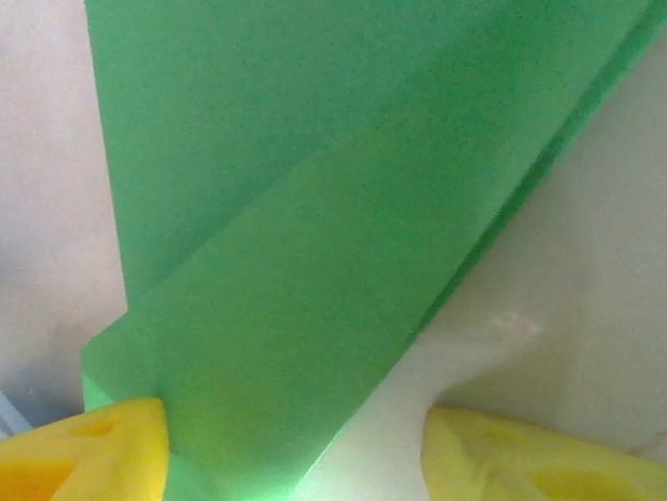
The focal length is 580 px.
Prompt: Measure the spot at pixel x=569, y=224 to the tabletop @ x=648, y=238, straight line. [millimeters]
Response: 8 millimeters

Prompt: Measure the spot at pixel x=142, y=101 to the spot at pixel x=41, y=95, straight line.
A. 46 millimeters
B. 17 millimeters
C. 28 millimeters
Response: C

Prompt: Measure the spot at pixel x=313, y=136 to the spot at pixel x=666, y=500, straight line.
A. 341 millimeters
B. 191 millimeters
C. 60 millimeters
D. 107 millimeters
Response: C

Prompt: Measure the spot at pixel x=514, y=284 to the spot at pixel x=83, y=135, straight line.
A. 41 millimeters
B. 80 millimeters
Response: B

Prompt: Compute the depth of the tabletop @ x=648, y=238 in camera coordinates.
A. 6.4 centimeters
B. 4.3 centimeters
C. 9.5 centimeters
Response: A

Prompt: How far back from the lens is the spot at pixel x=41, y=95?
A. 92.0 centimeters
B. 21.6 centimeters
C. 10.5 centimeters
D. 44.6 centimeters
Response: C

